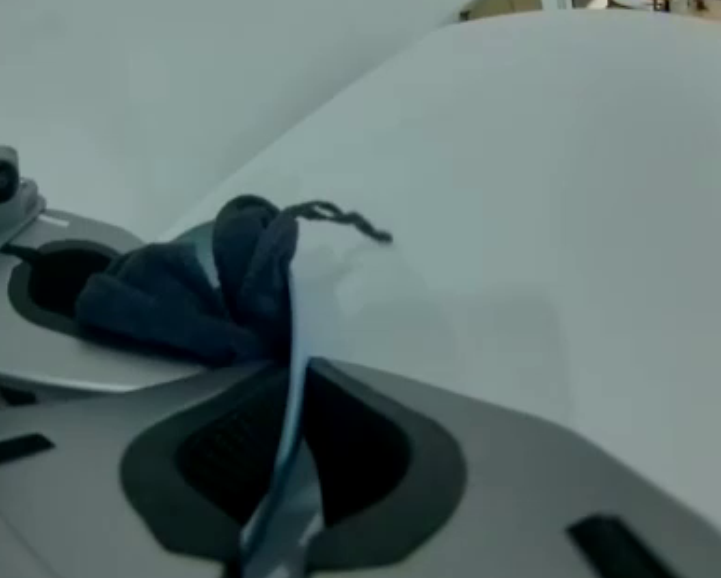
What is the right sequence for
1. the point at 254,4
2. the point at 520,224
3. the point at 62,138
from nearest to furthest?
the point at 520,224 < the point at 62,138 < the point at 254,4

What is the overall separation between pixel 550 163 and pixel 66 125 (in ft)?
1.890

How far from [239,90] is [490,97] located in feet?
1.266

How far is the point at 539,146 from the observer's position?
0.163 m

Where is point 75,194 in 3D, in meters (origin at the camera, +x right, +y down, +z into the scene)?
(-0.448, -0.124, 0.287)

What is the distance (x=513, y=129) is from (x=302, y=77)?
406 mm

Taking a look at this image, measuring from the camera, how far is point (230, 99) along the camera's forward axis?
13.90 inches

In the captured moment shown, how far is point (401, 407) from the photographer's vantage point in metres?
0.084

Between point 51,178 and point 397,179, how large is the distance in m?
0.509

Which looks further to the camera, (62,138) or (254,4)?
(254,4)

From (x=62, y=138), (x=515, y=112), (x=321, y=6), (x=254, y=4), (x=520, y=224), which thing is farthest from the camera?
(x=321, y=6)

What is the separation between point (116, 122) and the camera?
0.269 m

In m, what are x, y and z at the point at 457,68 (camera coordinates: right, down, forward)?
(0.120, -0.235, 0.248)

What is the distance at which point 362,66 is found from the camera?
1.472 feet

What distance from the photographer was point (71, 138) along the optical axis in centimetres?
23.9

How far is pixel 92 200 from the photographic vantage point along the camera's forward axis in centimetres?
30.9

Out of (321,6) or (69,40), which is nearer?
(69,40)

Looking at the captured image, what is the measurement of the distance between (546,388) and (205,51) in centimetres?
53.7

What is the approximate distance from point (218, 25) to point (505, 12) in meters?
0.789

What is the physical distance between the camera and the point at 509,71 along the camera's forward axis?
0.206 meters

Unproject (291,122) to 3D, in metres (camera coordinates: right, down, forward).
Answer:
(-0.121, -0.304, 0.440)

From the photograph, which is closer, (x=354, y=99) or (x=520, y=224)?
(x=520, y=224)

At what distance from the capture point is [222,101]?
1.143ft
